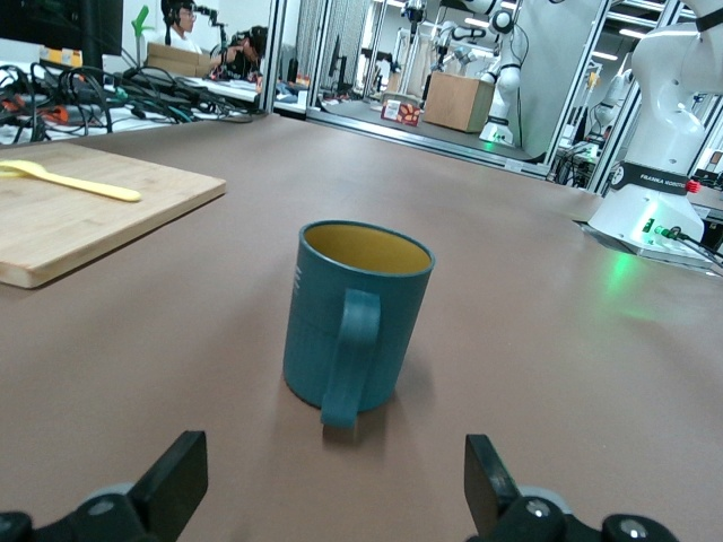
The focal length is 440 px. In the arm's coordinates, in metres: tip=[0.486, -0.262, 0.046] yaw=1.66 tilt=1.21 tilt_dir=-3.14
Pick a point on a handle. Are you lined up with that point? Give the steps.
Handle: at (355, 343)
Where the gripper would land if lowered vertically: (315, 533)
Error right in the picture ≈ 0.005 m
Error up in the picture ≈ 0.058 m
Picture right, in the arm's axes = (cos(yaw), sin(yaw)) = (cos(1.66), sin(1.66)) = (-0.089, 0.996)
Picture up, in the arm's axes = (-sin(yaw), cos(yaw)) = (-0.996, -0.089)
Move = error right × picture right + error up × picture up = 0.005 × (-0.089, 0.996) + 0.058 × (-0.996, -0.089) = (-0.058, 0.000) m
New position = tip + move = (0.486, -0.262) + (-0.058, 0.000) = (0.428, -0.262) m
Length of the move = √((-0.058)² + 0.000²) = 0.058 m
Lined up (within 0.02 m)? 0.058 ≥ 0.02, so no
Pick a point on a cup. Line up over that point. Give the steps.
Cup: at (363, 273)
Where the gripper would land if lowered vertically: (315, 533)
Error right in the picture ≈ 0.004 m
Error up in the picture ≈ 0.082 m
Picture right, in the arm's axes = (cos(yaw), sin(yaw)) = (cos(1.66), sin(1.66)) = (-0.089, 0.996)
Picture up, in the arm's axes = (-sin(yaw), cos(yaw)) = (-0.996, -0.089)
Move = error right × picture right + error up × picture up = 0.004 × (-0.089, 0.996) + 0.082 × (-0.996, -0.089) = (-0.082, -0.003) m
New position = tip + move = (0.486, -0.262) + (-0.082, -0.003) = (0.404, -0.265) m
Length of the move = √((-0.082)² + (-0.003)²) = 0.082 m
Lined up before moving (within 0.02 m)? 0.082 ≥ 0.02, so no
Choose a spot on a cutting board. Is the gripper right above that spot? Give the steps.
Cutting board: at (57, 228)
Where the gripper would land if lowered vertically: (315, 533)
Error right in the picture ≈ -0.242 m
Error up in the picture ≈ 0.223 m
Picture right, in the arm's axes = (cos(yaw), sin(yaw)) = (cos(1.66), sin(1.66)) = (-0.089, 0.996)
Picture up, in the arm's axes = (-sin(yaw), cos(yaw)) = (-0.996, -0.089)
Move = error right × picture right + error up × picture up = -0.242 × (-0.089, 0.996) + 0.223 × (-0.996, -0.089) = (-0.201, -0.261) m
New position = tip + move = (0.486, -0.262) + (-0.201, -0.261) = (0.285, -0.523) m
Length of the move = √((-0.201)² + (-0.261)²) = 0.329 m
Lined up (within 0.02 m)? 0.329 ≥ 0.02, so no
